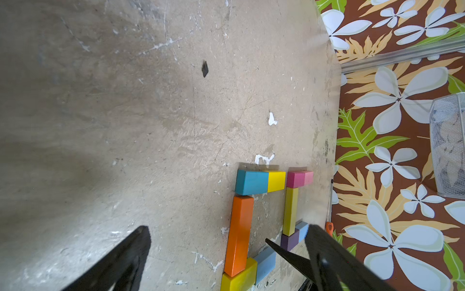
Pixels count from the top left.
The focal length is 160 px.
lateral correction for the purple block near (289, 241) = right
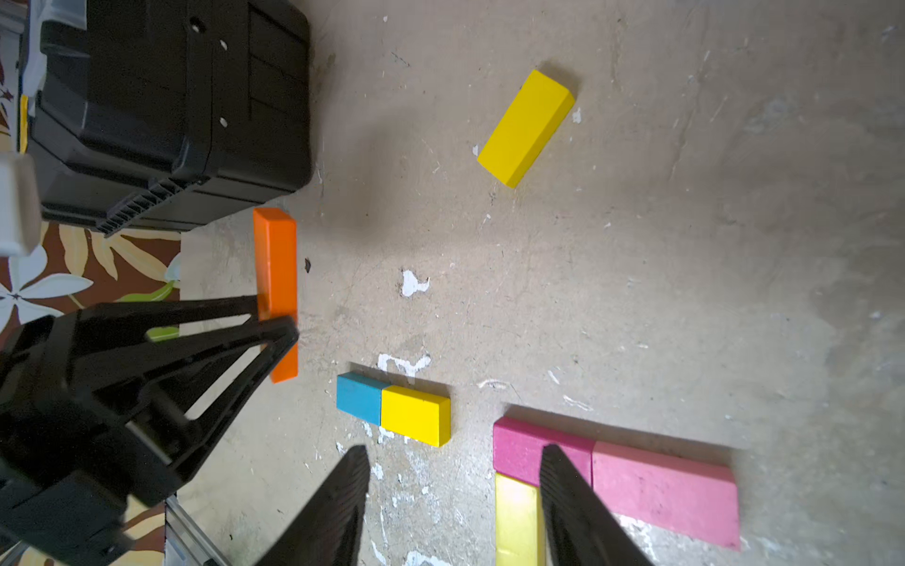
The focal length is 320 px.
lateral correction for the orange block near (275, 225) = left
